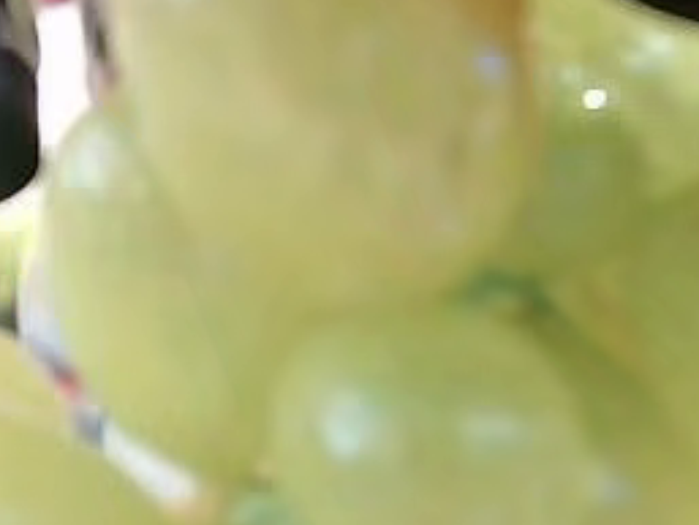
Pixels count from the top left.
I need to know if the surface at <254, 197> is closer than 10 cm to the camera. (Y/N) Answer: Y
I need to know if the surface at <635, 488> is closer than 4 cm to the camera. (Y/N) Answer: N
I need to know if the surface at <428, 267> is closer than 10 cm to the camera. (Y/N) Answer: Y
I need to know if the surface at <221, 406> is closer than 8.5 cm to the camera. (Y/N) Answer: Y
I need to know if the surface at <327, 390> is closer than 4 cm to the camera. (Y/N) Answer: N
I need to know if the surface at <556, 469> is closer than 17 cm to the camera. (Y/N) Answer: Y
